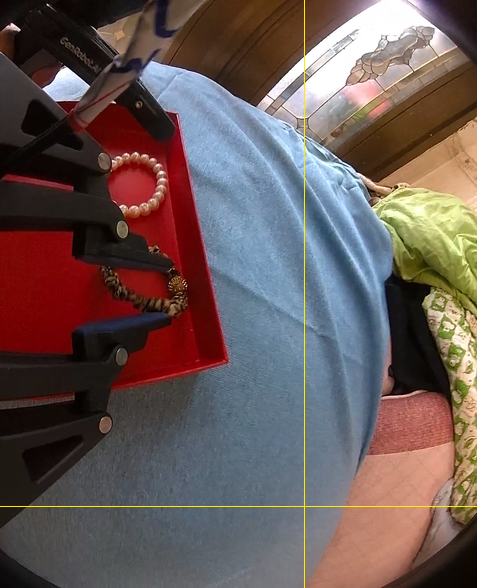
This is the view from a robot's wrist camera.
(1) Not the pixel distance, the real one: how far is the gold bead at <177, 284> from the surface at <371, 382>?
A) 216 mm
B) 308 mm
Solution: B
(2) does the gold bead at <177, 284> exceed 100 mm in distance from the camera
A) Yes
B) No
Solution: A
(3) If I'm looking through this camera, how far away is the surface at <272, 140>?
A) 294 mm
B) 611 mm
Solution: A
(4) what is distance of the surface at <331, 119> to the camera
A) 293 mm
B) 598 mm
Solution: B
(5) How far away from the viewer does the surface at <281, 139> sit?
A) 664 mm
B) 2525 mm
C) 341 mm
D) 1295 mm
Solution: C
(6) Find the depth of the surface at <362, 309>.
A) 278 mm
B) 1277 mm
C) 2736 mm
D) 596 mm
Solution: A
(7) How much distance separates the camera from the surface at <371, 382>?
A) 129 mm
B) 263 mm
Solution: B
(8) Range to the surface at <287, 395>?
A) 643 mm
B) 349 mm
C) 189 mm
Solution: C
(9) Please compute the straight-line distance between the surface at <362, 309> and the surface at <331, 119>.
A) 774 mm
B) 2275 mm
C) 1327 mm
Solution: A
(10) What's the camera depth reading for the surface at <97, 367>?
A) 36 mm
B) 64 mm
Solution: B
